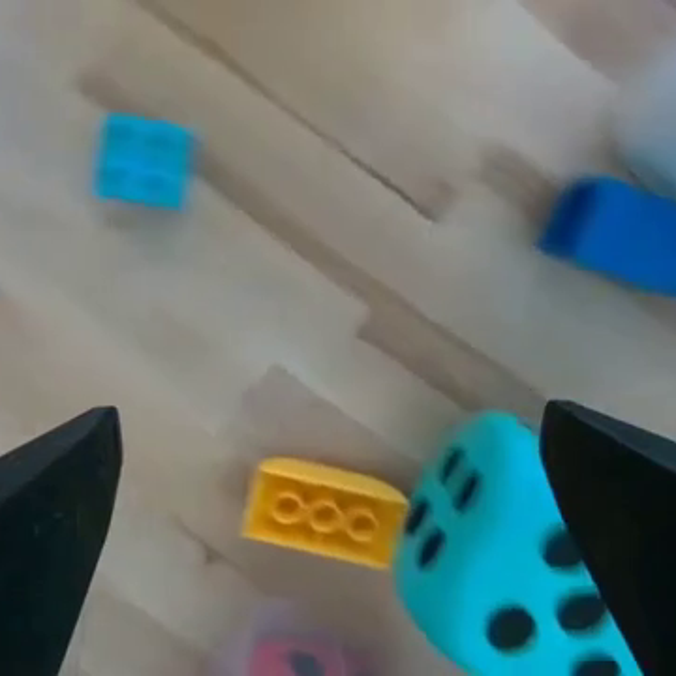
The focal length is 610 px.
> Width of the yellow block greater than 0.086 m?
No.
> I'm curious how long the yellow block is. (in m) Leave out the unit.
0.066
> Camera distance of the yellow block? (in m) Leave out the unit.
0.261
